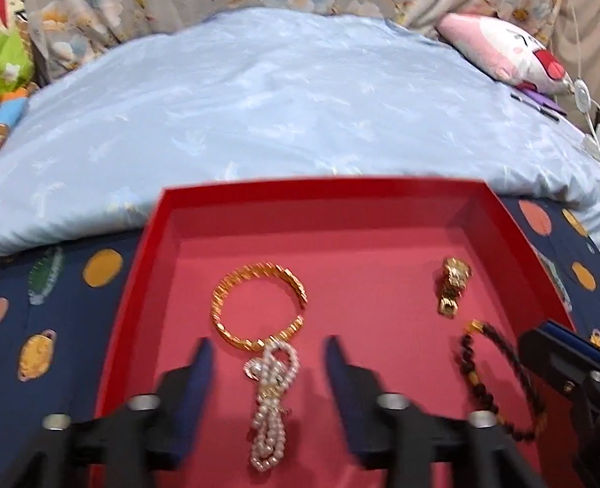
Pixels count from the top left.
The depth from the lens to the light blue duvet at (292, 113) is 302 millimetres.
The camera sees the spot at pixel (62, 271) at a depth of 201 millimetres.
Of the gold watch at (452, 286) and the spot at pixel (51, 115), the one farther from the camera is the spot at pixel (51, 115).
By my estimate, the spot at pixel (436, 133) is 298 millimetres from the camera.
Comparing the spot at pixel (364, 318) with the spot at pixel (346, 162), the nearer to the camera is the spot at pixel (364, 318).
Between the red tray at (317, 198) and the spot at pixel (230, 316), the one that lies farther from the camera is the red tray at (317, 198).
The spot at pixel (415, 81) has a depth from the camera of 444 millimetres.
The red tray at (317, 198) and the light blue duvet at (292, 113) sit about 143 millimetres from each other.
